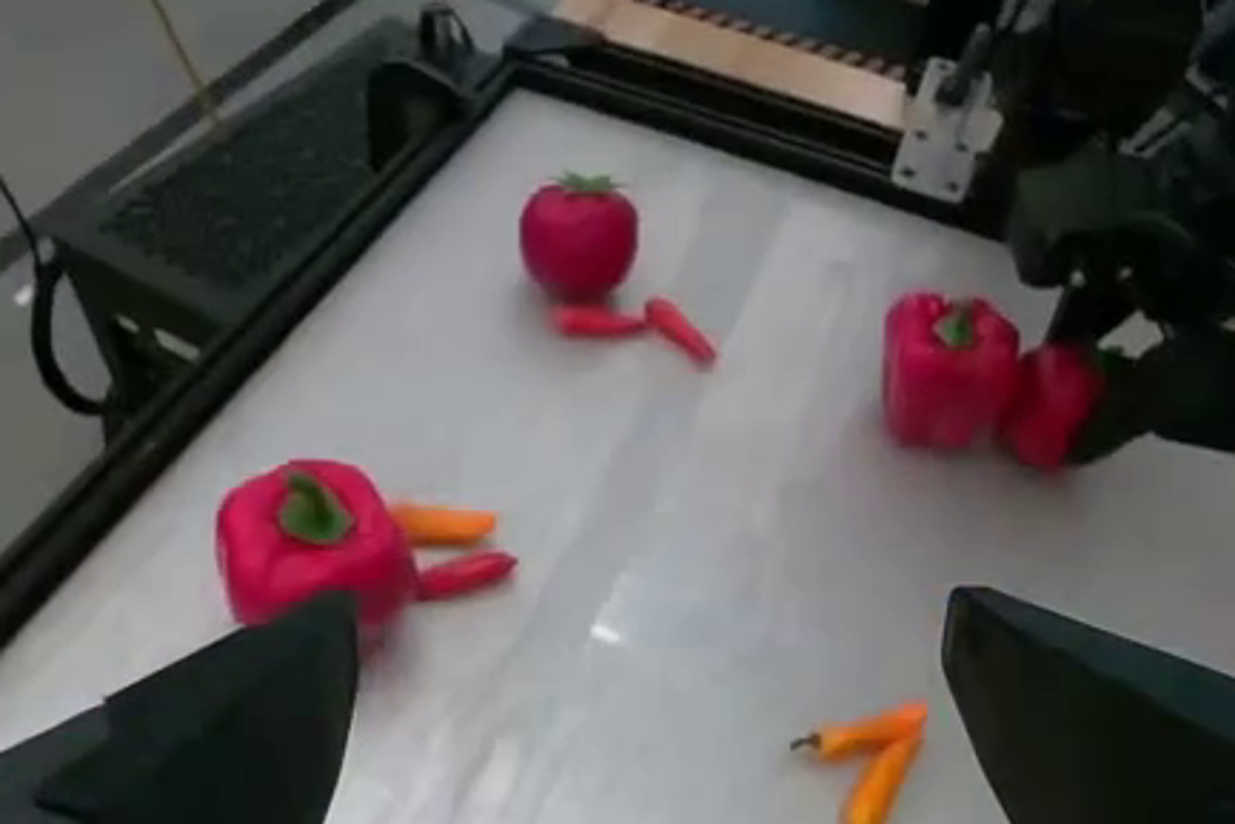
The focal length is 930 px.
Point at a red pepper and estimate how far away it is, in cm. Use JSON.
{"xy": [951, 337], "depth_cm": 45.9}
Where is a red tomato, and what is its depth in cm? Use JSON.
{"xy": [577, 223], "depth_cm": 50.4}
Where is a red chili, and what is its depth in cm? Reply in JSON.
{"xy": [477, 571], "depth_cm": 41.7}
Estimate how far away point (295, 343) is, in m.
0.504
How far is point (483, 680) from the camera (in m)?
0.396
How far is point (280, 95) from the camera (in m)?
1.135
